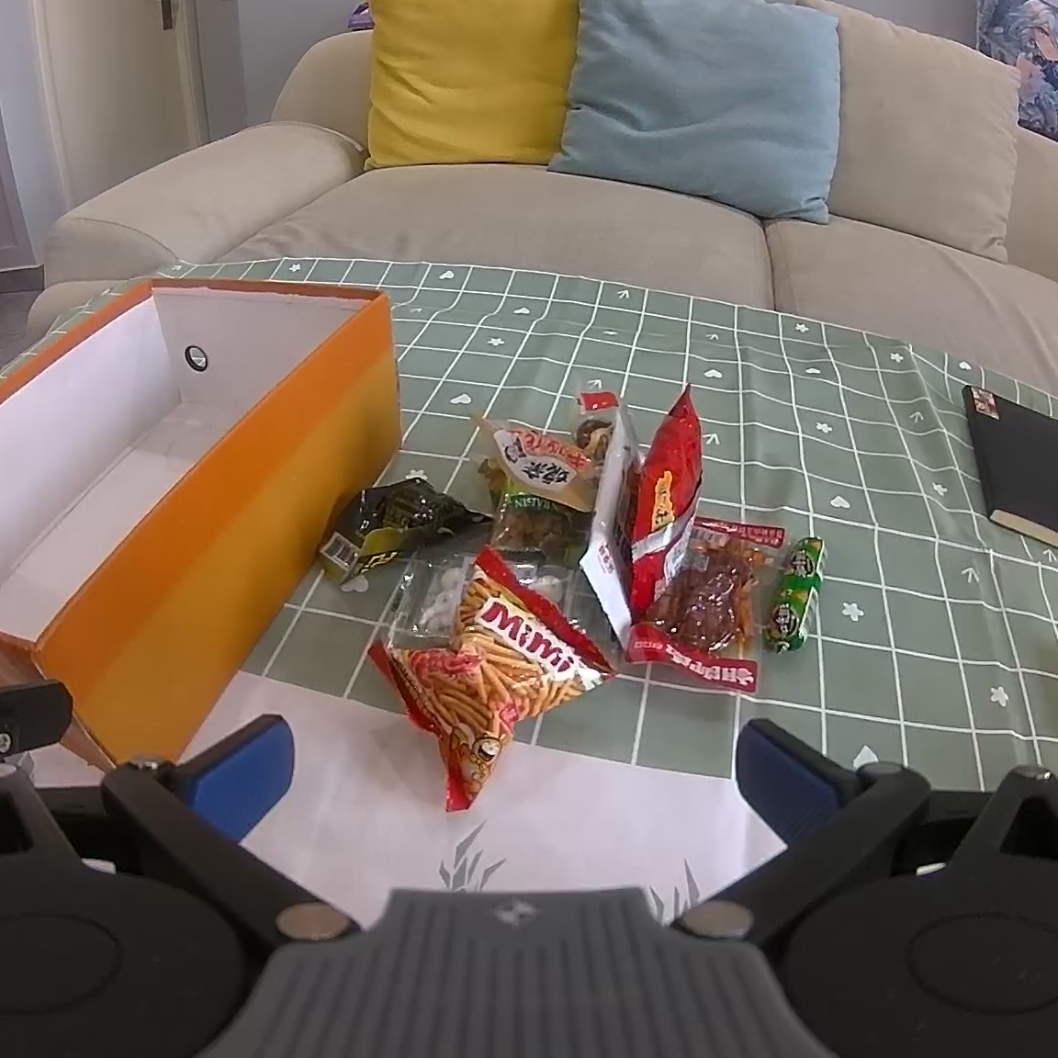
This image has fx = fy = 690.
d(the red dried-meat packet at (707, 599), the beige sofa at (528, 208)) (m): 0.69
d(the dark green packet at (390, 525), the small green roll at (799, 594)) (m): 0.23
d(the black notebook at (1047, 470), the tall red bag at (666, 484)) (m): 0.40
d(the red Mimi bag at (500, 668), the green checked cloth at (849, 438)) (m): 0.37
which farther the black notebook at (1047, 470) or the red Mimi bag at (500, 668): black notebook
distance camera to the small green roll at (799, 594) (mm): 356
